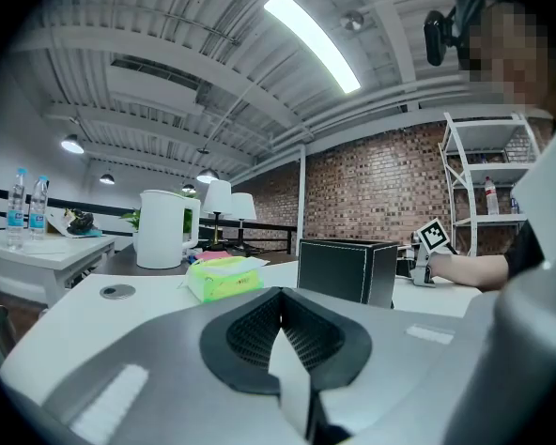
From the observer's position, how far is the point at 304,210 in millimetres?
2553

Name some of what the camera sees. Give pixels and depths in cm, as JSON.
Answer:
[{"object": "holder", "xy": [347, 271], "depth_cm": 10.0}]

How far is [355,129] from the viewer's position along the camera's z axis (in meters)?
1.951

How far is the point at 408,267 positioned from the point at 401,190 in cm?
186.4

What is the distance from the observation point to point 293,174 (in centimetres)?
285.2

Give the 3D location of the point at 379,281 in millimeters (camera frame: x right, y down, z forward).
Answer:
(80, 47, 93)

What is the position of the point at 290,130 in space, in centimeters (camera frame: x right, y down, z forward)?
(21.8, -159.8, 216.8)

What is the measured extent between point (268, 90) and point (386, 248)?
2661 millimetres

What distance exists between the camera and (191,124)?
2.403 meters

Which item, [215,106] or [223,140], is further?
[223,140]

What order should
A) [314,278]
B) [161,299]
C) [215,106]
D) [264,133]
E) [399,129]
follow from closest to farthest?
1. [314,278]
2. [161,299]
3. [399,129]
4. [215,106]
5. [264,133]

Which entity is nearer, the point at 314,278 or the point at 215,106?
the point at 314,278

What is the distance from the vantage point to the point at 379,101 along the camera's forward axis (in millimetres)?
1319

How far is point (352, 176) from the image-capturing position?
6.557 ft

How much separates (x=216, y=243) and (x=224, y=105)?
104.77 inches

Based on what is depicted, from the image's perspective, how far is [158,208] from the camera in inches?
13.49

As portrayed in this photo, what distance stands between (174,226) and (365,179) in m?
2.294

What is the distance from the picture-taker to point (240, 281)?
238mm
